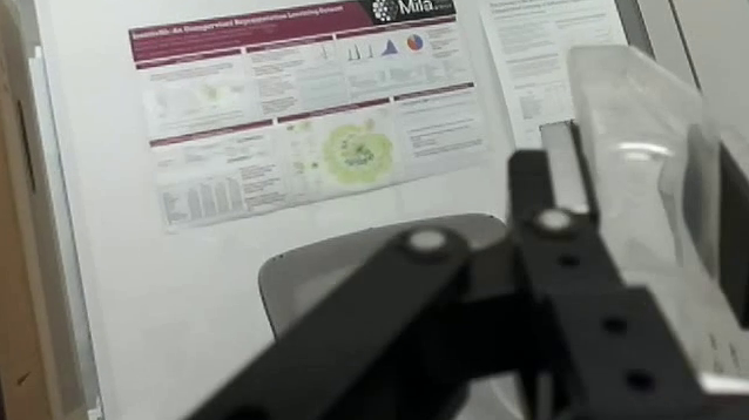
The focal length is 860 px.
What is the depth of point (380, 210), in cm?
213.3
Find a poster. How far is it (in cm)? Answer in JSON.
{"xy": [312, 106], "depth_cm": 212.8}
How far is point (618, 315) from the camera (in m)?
0.099
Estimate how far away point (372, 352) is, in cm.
9.7
